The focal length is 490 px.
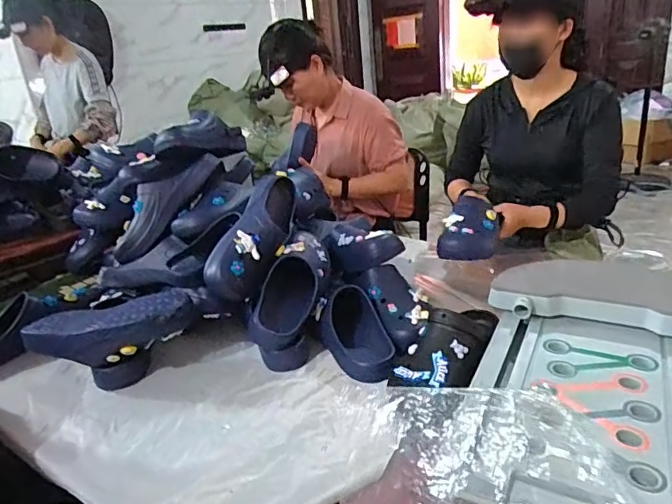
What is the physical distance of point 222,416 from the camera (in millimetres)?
781

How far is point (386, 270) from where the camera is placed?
1.005m

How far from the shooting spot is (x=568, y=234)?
133.8cm

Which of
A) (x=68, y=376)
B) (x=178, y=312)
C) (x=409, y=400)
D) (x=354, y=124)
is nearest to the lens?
(x=409, y=400)

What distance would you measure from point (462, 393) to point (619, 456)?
18.4cm

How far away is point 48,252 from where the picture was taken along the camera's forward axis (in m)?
1.324

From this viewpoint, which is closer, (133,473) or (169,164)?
(133,473)

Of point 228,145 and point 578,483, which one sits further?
point 228,145

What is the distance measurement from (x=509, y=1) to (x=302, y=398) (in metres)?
1.043

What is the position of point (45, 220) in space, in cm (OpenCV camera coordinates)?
(-85.6, -9.3, 146.0)

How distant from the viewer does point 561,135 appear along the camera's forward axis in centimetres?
129.1

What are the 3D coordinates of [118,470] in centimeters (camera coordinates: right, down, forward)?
(-30.6, 30.6, 70.5)

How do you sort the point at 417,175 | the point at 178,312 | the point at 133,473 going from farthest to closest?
the point at 417,175
the point at 178,312
the point at 133,473

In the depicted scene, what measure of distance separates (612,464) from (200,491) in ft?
1.620

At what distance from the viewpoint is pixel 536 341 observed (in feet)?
2.545

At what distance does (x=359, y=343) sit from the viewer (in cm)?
89.3

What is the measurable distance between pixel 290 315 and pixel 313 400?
160 mm

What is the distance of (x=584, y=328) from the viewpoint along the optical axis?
78.8 centimetres

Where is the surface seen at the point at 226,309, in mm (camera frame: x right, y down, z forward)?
(-211, 110, 961)

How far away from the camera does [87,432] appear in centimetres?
78.4

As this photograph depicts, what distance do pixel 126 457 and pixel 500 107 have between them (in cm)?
121.4

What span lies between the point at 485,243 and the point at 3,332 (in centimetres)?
98.4

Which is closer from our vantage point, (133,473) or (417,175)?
(133,473)
